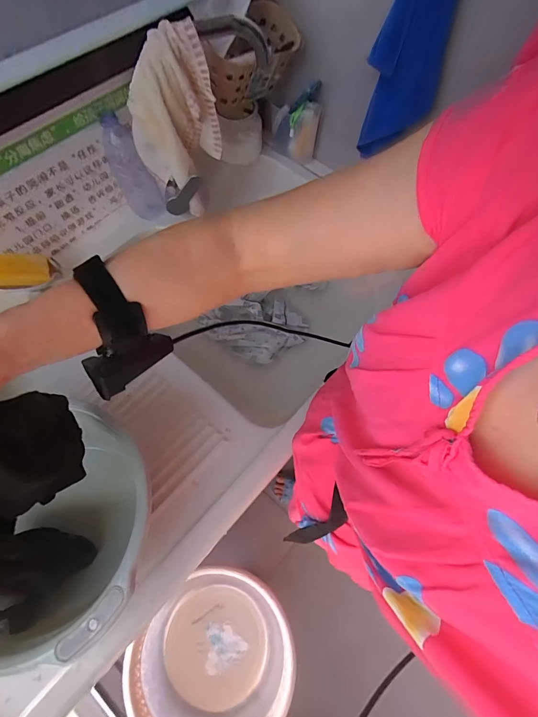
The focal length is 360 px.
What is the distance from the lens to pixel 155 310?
0.29 metres

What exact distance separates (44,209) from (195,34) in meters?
0.40

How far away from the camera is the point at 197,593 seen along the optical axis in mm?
939

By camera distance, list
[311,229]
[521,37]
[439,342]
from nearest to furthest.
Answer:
[439,342]
[311,229]
[521,37]

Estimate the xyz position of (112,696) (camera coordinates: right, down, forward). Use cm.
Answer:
(-36.3, 78.4, 82.9)

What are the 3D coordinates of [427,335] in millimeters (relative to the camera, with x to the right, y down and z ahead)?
(99, -14, 223)

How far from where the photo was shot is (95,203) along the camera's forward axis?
2.446 ft

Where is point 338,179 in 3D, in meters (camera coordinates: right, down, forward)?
(0.052, -0.134, 0.269)

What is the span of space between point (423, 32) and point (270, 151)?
41.8 cm

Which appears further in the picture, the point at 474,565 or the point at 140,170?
the point at 140,170

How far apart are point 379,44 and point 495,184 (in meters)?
0.55

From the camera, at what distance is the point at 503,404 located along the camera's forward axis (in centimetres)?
18.3

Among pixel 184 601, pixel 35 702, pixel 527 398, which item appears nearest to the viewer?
pixel 527 398

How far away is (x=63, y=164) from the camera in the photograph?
64.6 cm

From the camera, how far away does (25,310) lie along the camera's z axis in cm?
24.4

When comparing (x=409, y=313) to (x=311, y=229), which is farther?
(x=311, y=229)

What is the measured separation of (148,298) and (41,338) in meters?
0.08

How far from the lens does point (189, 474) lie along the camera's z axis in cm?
58.8

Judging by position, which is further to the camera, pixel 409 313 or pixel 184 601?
pixel 184 601

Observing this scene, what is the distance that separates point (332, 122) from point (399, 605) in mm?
830

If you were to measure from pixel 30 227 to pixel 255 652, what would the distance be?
1092mm

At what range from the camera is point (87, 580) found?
0.52m

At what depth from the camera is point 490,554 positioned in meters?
0.17
